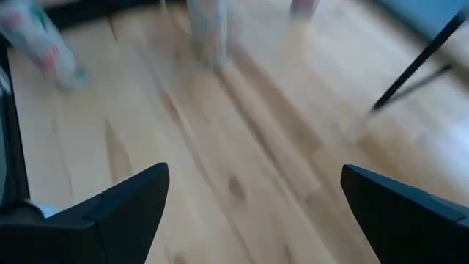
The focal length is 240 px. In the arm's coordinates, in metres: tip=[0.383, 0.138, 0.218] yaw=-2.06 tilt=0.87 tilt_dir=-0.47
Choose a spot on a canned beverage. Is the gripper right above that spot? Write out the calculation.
Canned beverage: at (28, 29)
Going straight down, the gripper lands at: (251, 232)
Offset right in the picture ≈ -0.290 m
Offset up in the picture ≈ 0.227 m
Picture right, in the arm's axes = (cos(yaw), sin(yaw)) = (cos(-2.06), sin(-2.06)) = (-0.470, -0.883)
Picture up, in the arm's axes = (-sin(yaw), cos(yaw)) = (0.883, -0.470)
Move = offset right × picture right + offset up × picture up = -0.290 × (-0.470, -0.883) + 0.227 × (0.883, -0.470) = (0.337, 0.149) m
New position = tip + move = (0.383, 0.138) + (0.337, 0.149) = (0.720, 0.287) m
Distance to move = √(0.337² + 0.149²) = 0.368 m
Lined up (within 0.02 m)? 0.368 ≥ 0.02, so no
